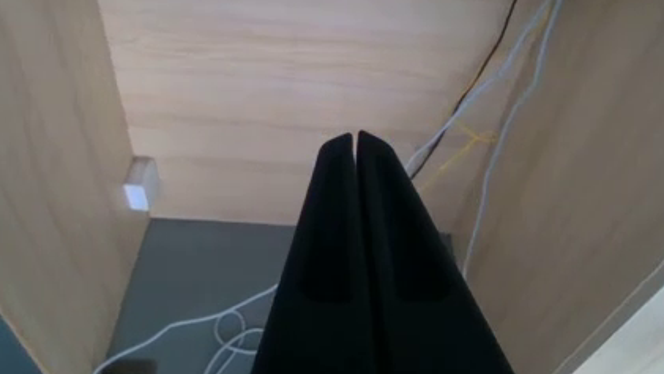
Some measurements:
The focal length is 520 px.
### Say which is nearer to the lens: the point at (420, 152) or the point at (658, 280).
The point at (658, 280).

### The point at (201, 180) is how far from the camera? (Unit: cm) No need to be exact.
114 centimeters.

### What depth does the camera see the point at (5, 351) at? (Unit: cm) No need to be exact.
99 centimeters.

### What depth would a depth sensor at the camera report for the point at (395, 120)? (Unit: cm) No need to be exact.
102 centimeters.

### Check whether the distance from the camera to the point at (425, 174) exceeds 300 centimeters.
Nope.

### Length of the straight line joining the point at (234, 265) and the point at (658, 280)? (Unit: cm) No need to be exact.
82 centimeters.

